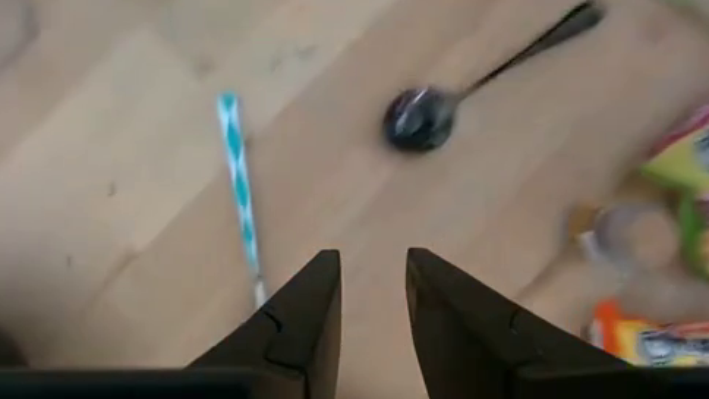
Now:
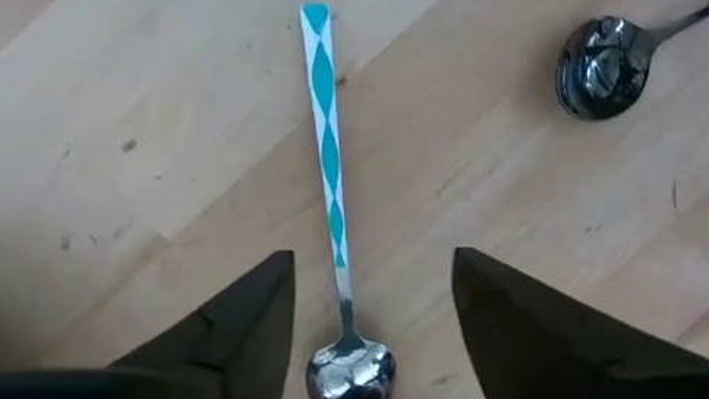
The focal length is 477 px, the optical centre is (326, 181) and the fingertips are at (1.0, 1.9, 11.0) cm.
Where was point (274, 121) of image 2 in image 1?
[204, 169]
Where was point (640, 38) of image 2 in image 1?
[441, 99]
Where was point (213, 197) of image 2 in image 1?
[167, 221]
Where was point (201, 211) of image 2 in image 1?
[159, 231]
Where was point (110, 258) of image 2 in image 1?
[100, 266]
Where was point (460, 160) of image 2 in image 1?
[334, 187]
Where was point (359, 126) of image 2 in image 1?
[262, 170]
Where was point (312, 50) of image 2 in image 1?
[225, 123]
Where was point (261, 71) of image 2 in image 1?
[194, 139]
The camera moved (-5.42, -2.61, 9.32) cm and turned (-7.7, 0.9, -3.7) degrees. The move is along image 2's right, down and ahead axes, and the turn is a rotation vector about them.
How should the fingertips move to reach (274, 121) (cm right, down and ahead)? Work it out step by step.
Same point in image 1: (204, 169)
Lens distortion: small
Corrected for the turn = (204, 169) rotated by (7.7, -0.9, 3.7) degrees = (197, 96)
Disparity in x = 197 - 274 = -77 px
Pixels from centre = 197 - 326 = -129 px
Depth = (focal length * move right - pixels from centre * move ahead) / disparity = (477 * (-5.42) - (-129) * 9.32) / (-77) = (-2585.34 - (-1202.28)) / (-77) = -1383.06 / (-77) = 18.0 cm
Right of the camera = (x - centre x) * depth / focal length = (274 - 326) * 18.0 / 477 = -2.0 cm
Down from the camera = (y - centre y) * depth / focal length = (121 - 181) * 18.0 / 477 = -2.3 cm
From the fingertips = (right, down, depth) - fingertips = (-2.0, -2.3, 18.0) - (1.0, 1.9, 11.0) = (-3.0, -4.2, 7.0) cm
Between the fingers? no
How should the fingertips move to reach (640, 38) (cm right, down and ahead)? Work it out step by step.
Same point in image 1: (441, 99)
Lens distortion: small
Corrected for the turn = (441, 99) rotated by (7.7, -0.9, 3.7) degrees = (444, 39)
Disparity in x = 444 - 640 = -196 px
Pixels from centre = 444 - 326 = 118 px
Depth = (focal length * move right - pixels from centre * move ahead) / disparity = (477 * (-5.42) - 118 * 9.32) / (-196) = (-2585.34 - 1099.76) / (-196) = -3685.1 / (-196) = 18.8 cm
Right of the camera ~ 12.6 cm
Down from the camera ~ -5.7 cm
From the fingertips = (right, down, depth) - fingertips = (12.6, -5.7, 18.8) - (1.0, 1.9, 11.0) = (11.6, -7.6, 7.8) cm
Between the fingers? no
